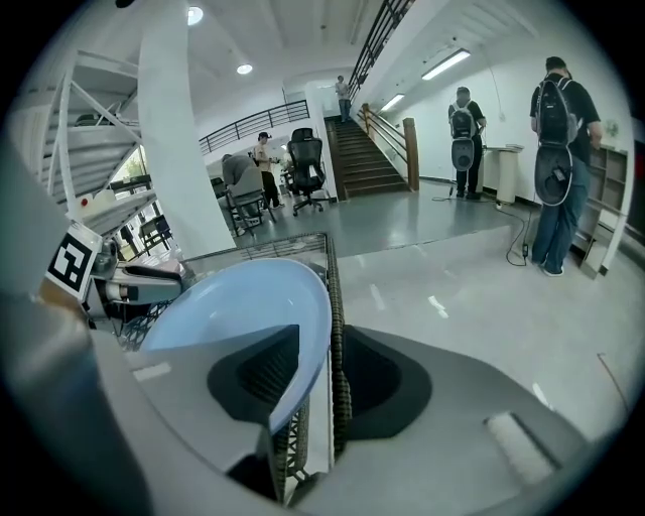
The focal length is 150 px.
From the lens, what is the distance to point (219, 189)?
328.6 cm

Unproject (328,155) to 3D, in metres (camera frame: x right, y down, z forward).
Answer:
(0.070, -1.490, 2.140)

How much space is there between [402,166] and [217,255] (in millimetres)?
3899

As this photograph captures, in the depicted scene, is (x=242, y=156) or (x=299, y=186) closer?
(x=242, y=156)

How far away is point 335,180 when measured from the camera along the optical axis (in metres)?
2.33

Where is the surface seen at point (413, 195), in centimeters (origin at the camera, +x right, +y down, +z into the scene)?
(144.6, -90.6, 215.2)

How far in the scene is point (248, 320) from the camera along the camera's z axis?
0.492 ft

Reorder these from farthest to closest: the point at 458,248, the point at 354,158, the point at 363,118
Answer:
the point at 363,118
the point at 354,158
the point at 458,248

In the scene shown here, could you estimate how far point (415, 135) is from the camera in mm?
1950

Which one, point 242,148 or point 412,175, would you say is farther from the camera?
point 242,148

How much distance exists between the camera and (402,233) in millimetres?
1190

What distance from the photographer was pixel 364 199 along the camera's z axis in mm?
2313

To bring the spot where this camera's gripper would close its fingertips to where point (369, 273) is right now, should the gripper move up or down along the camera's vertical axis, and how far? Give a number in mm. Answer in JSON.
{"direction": "down", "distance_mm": 65}

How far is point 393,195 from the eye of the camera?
7.541 feet

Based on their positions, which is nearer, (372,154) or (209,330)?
(209,330)

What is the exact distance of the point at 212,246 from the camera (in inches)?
30.13

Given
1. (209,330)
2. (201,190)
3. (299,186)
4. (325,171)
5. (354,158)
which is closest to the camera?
(209,330)

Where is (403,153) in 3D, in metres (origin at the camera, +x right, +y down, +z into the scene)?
(1.596, -1.951, 2.521)

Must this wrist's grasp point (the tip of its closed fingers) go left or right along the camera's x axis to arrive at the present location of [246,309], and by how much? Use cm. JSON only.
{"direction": "left", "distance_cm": 8.0}

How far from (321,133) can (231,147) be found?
5.63 m

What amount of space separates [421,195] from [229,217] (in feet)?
9.53

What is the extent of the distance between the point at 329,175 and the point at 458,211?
6.151 ft

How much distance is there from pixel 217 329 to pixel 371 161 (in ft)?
12.12

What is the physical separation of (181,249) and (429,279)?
4.444 ft

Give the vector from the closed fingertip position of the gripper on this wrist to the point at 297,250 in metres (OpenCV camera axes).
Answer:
(-0.052, -0.055, 0.239)

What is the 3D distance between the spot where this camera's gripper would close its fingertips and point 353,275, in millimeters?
709

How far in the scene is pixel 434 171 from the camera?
308.5cm
